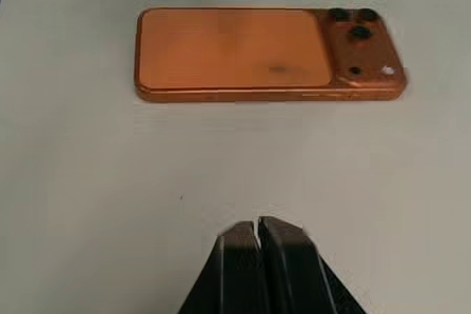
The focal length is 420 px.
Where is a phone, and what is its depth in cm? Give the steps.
Position in the image: (256, 56)
Endpoints: (135, 54), (397, 54)
Span in the image = 397 - 135 = 262 px
True span ≈ 15.4 cm
Depth = focal length * true span / span in the image = 420 * 15.4 / 262 = 24.7 cm
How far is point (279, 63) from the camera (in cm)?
23.7
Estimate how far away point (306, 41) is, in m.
0.25
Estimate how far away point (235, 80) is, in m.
0.23
